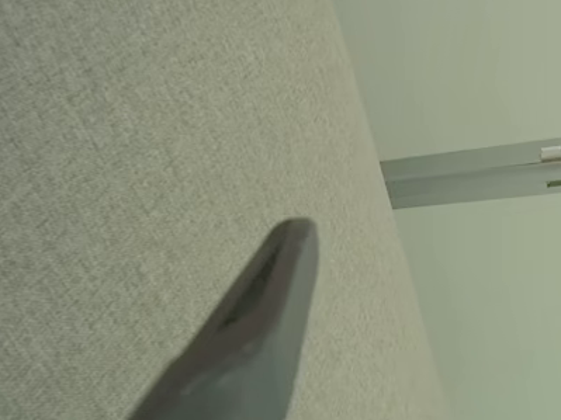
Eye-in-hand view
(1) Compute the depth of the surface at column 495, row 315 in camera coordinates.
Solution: 35.6 inches.
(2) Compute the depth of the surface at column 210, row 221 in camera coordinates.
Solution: 10.1 inches.
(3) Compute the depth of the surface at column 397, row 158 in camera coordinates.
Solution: 32.5 inches.
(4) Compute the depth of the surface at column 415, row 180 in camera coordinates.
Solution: 32.9 inches.
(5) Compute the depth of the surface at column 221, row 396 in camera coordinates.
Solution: 3.1 inches.
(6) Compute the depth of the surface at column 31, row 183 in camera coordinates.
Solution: 7.5 inches.
